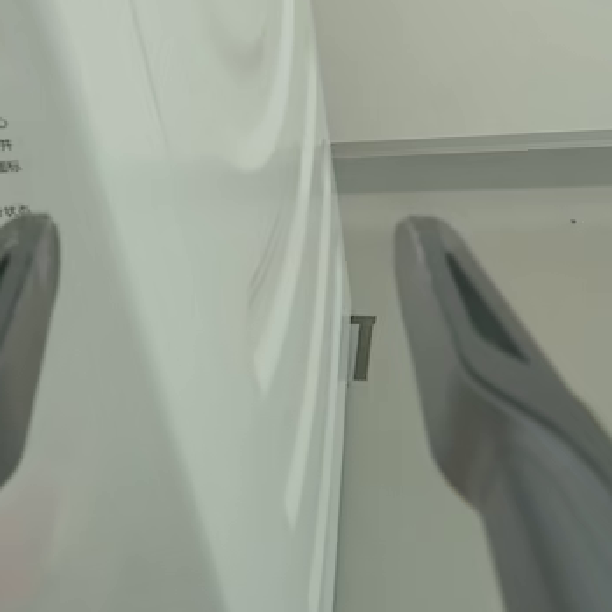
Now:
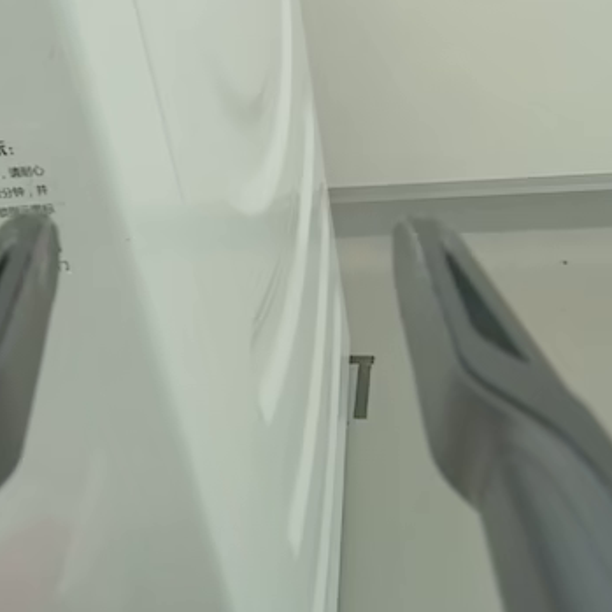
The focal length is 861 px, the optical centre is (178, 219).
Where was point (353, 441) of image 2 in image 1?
[352, 404]
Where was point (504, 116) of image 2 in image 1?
[514, 69]
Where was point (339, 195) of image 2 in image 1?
[342, 150]
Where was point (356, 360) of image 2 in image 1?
[357, 320]
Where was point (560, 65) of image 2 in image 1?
[575, 16]
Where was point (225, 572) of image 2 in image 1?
[214, 556]
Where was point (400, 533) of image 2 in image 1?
[400, 500]
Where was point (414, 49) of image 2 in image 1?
out of view
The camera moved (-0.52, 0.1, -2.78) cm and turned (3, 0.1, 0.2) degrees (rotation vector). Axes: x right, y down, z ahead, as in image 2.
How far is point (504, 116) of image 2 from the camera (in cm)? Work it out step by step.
Same point in image 1: (514, 69)
Lens distortion: small
Without the rotation = (514, 69) rotated by (-3, -0.1, -0.2) degrees = (509, 114)
Parallax in x = 509 - 504 = 5 px, too small to triangulate
Depth ~ 85.7 cm
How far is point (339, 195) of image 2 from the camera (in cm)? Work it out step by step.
Same point in image 1: (342, 150)
Lens distortion: small
Without the rotation = (342, 150) rotated by (-3, -0.1, -0.2) degrees = (340, 195)
Parallax in x = 340 - 339 = 1 px, too small to triangulate
Depth ~ 94.2 cm
